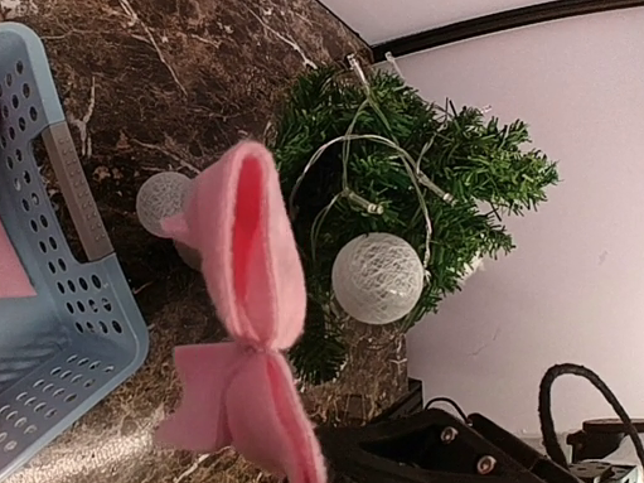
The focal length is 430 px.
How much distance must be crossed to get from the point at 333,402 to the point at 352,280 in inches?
15.32

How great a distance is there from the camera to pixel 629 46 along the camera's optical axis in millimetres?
651

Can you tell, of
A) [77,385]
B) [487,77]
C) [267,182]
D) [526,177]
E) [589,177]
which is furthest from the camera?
[487,77]

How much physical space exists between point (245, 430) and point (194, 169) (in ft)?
1.124

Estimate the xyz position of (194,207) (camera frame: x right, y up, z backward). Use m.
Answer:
(-0.029, 0.008, -0.097)

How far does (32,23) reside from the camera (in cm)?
25.2

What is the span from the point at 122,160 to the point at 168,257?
92 mm

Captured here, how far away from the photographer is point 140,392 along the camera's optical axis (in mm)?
310

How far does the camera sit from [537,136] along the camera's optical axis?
757 millimetres

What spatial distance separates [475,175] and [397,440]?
0.149 metres

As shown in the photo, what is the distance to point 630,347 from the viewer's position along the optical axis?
0.646 metres

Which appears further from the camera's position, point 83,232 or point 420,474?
point 83,232

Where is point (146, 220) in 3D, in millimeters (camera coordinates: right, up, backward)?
(-126, 16, -294)

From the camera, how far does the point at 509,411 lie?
762 mm

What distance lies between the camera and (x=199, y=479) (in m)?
0.343

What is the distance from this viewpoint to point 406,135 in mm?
243

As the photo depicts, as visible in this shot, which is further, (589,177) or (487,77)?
(487,77)

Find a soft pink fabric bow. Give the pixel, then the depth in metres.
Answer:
(245,324), 0.091 metres
